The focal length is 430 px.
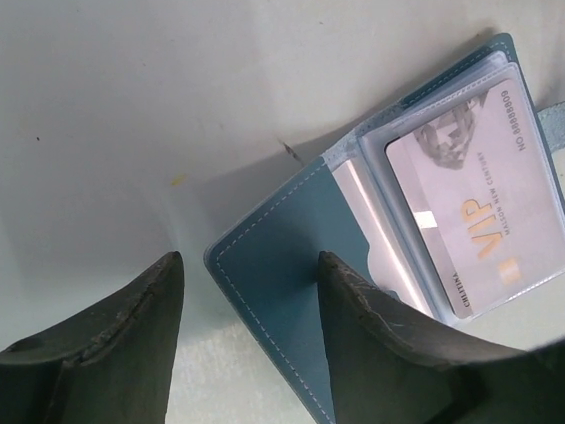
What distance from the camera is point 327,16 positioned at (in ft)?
0.520

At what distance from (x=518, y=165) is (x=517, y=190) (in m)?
0.010

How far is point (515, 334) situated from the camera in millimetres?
220

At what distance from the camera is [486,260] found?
0.601ft

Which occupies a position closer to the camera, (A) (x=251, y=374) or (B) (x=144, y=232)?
(B) (x=144, y=232)

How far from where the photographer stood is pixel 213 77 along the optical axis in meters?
0.146

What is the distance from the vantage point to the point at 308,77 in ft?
0.522

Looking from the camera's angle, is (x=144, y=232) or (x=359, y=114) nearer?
(x=144, y=232)

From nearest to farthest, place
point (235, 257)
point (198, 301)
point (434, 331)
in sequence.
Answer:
1. point (434, 331)
2. point (235, 257)
3. point (198, 301)

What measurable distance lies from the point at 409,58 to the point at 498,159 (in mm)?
53

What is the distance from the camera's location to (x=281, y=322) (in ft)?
0.473

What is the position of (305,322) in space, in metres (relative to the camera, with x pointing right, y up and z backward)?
(0.008, -0.038, -0.150)

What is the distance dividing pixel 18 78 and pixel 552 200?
20.2 cm

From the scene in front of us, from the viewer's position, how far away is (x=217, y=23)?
0.144 m

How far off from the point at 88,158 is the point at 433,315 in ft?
0.500

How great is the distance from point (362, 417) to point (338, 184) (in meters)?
0.090

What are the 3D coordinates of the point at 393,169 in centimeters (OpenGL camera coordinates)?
(4.2, 1.6, -16.7)

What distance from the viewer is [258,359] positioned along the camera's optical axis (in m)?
0.169

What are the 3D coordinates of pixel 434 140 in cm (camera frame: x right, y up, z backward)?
(5.7, 2.7, -16.6)

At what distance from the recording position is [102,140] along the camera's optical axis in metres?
0.136

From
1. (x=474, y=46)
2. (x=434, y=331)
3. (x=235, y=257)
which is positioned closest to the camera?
(x=434, y=331)

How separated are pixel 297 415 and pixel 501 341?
0.109 m
